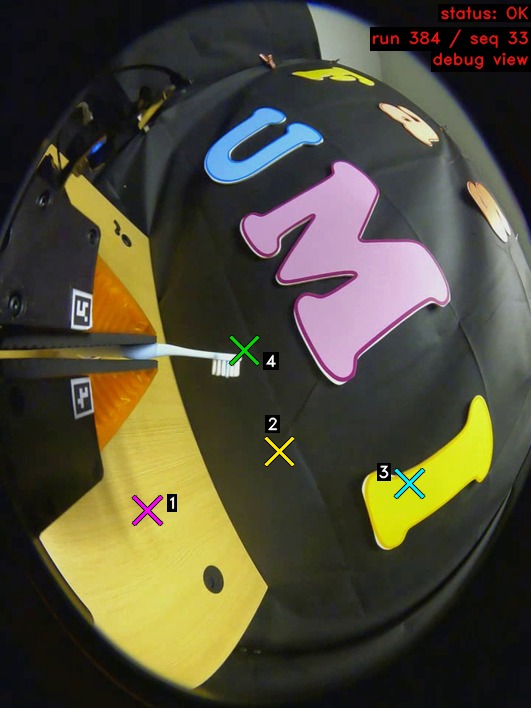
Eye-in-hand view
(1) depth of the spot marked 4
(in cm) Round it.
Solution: ~40 centimetres
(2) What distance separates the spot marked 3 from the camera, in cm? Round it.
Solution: ~25 centimetres
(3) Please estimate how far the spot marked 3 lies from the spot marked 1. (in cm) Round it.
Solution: ~43 centimetres
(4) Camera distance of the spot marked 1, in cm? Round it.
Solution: ~24 centimetres
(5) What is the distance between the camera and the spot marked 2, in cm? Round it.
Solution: ~35 centimetres
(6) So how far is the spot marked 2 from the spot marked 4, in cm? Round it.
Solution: ~18 centimetres
